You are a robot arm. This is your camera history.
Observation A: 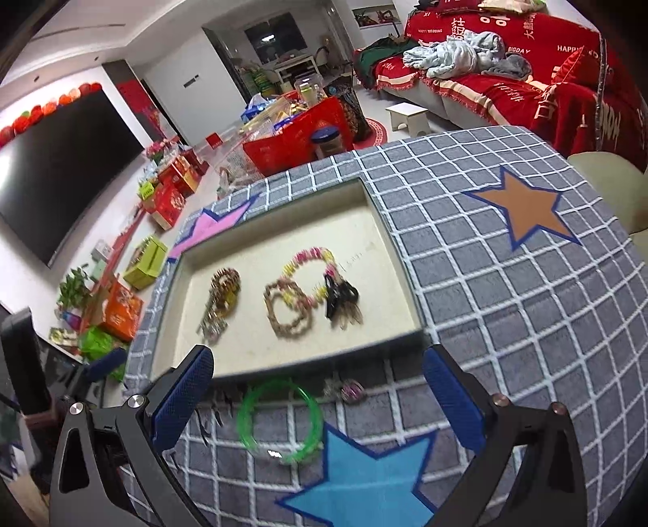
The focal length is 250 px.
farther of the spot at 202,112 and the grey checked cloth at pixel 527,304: spot at 202,112
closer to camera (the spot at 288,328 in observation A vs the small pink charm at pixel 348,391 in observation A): small pink charm at pixel 348,391 in observation A
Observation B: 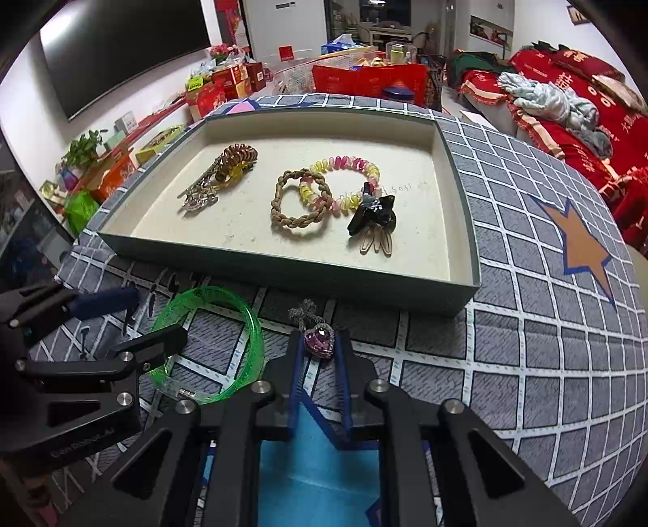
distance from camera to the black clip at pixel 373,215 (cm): 15.5
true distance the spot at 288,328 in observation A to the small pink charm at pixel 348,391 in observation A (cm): 8.2
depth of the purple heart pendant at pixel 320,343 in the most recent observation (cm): 12.5
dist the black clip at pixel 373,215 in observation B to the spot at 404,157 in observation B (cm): 11.3
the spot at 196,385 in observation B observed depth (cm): 12.1
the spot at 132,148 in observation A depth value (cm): 191.3
